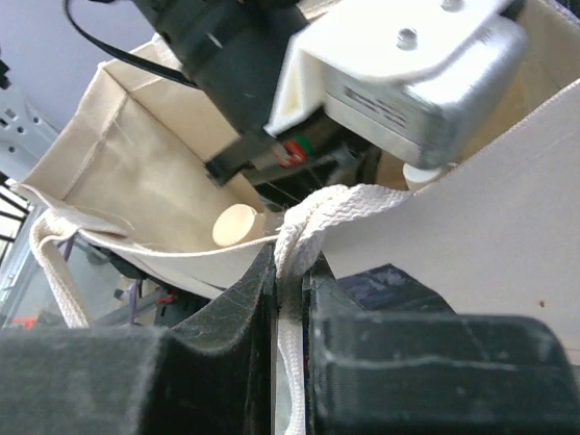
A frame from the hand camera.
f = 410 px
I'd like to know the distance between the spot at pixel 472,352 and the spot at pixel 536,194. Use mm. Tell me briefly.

My estimate is 144 millimeters.

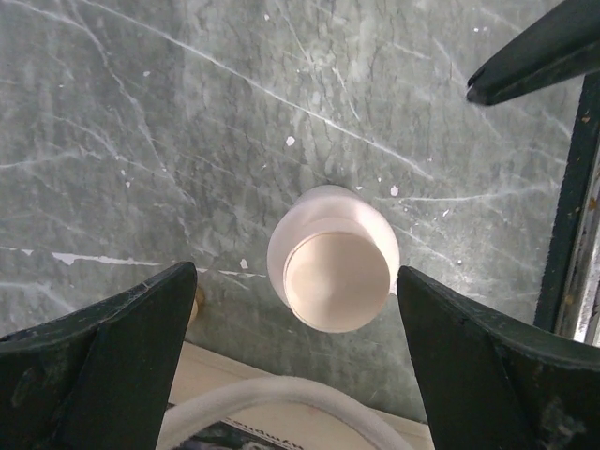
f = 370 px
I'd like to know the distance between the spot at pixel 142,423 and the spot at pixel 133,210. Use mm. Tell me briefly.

My estimate is 250 millimeters.

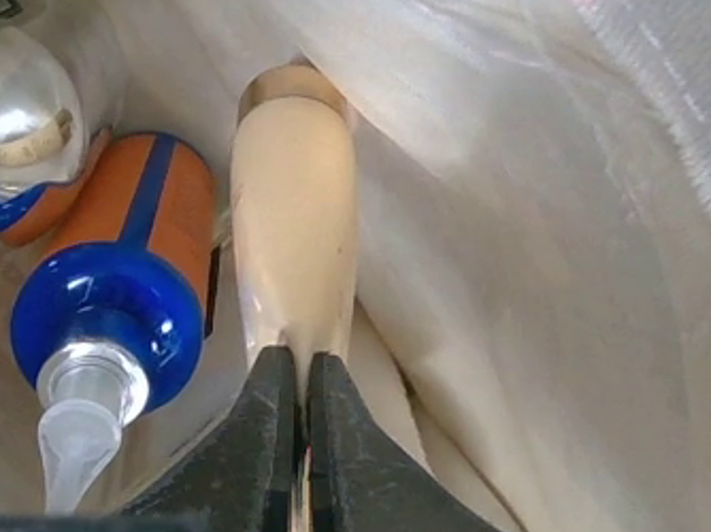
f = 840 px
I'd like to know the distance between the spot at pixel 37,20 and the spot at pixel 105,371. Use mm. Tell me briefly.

My estimate is 114 millimeters.

